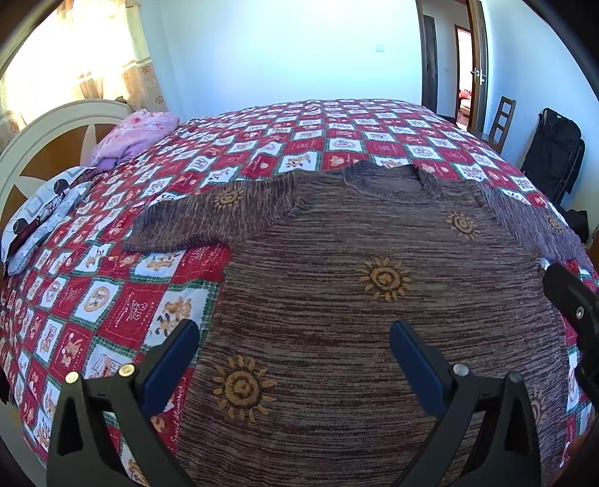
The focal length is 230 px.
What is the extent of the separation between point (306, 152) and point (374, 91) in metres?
2.002

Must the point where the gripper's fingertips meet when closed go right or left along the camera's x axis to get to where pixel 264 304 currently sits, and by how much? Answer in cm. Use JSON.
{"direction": "left", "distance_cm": 2.7}

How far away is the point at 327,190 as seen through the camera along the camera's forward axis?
1.119 feet

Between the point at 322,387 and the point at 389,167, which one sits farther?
the point at 389,167

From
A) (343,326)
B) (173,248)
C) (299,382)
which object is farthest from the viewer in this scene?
(173,248)

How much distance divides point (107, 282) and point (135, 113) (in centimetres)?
141.2

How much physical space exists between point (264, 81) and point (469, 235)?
2301 millimetres

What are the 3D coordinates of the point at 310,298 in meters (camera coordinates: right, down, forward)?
(0.017, 0.041, 0.214)

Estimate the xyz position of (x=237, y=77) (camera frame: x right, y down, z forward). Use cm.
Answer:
(-54.2, -175.3, 171.7)

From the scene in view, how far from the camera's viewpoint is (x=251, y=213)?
1.081ft

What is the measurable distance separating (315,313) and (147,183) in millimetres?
593

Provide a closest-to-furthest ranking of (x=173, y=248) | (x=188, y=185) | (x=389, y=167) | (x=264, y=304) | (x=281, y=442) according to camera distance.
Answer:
(x=281, y=442), (x=264, y=304), (x=173, y=248), (x=389, y=167), (x=188, y=185)

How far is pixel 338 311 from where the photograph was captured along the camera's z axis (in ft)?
0.659

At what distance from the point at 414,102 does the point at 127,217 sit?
2.537 m

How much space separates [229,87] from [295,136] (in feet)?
6.364

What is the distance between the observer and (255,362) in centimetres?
17.6

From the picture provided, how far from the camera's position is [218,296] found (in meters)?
0.233

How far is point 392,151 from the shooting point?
0.451 metres

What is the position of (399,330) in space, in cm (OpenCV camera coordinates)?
(5.1, 3.6, 9.6)

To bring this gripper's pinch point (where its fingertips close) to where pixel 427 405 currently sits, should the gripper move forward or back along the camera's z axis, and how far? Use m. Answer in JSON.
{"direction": "back", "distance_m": 0.071}

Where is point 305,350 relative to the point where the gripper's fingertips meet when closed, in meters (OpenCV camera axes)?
(0.011, 0.045, 0.049)

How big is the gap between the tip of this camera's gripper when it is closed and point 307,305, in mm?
81

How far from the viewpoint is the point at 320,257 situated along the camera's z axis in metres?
0.248

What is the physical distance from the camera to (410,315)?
186mm

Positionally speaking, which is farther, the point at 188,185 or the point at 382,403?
the point at 188,185

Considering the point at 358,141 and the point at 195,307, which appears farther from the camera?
the point at 358,141

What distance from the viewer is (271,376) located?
16.7cm
